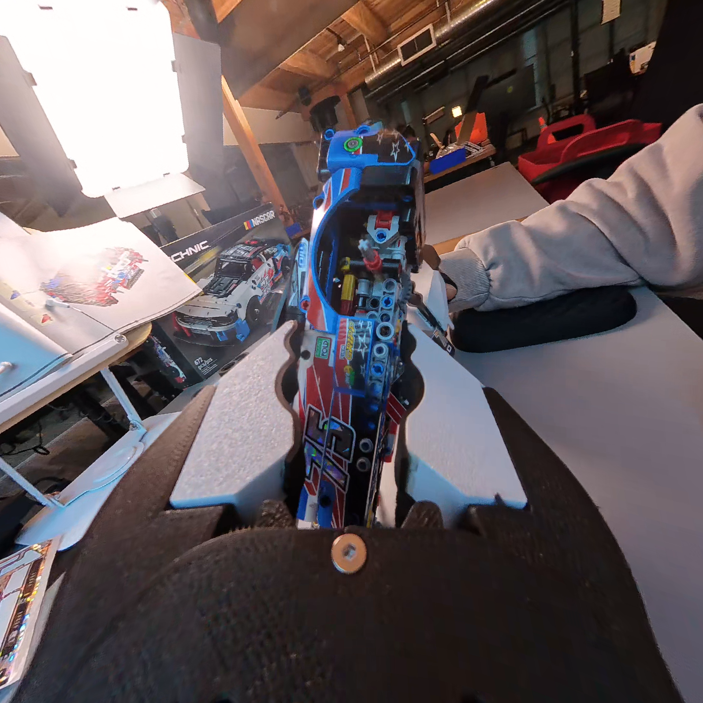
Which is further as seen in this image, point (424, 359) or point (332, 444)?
point (332, 444)

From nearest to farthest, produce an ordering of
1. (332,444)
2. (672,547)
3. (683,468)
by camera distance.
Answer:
1. (332,444)
2. (672,547)
3. (683,468)

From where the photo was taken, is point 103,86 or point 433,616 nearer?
point 433,616

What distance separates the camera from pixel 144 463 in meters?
0.068

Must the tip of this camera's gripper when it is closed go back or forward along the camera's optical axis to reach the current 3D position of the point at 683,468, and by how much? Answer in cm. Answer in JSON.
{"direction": "forward", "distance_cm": 2.6}

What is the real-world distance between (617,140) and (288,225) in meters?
3.307

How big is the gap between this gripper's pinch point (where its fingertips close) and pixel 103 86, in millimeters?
609

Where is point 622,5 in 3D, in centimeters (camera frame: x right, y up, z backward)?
(372.8, 476.2, -406.1)

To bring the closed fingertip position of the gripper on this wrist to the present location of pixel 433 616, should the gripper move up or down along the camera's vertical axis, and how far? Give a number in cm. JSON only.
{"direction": "down", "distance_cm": 5.3}

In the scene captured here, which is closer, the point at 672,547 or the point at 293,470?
the point at 293,470

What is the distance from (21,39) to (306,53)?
21.387ft

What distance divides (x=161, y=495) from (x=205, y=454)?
12 mm

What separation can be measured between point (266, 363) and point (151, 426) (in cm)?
55.2

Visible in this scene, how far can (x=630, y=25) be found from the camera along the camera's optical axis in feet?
13.436

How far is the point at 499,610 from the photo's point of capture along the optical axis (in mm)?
44

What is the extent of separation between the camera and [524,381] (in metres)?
0.284

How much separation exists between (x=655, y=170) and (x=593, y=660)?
42.7cm

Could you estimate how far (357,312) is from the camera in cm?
13.7

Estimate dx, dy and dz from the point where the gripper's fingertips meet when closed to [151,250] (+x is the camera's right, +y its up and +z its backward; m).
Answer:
(-0.376, 0.174, -0.401)

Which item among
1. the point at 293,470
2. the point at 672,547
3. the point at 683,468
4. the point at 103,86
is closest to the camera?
the point at 293,470

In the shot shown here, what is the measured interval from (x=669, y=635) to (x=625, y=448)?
102mm

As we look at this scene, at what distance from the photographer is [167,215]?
0.591 metres

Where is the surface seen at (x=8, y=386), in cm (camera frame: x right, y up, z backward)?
(-38.9, -3.9, -33.5)

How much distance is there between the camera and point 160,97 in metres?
0.507

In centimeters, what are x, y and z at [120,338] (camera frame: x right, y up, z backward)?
(-33.7, 2.0, -43.1)

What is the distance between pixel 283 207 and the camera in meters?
4.128

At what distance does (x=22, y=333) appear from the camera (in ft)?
1.157
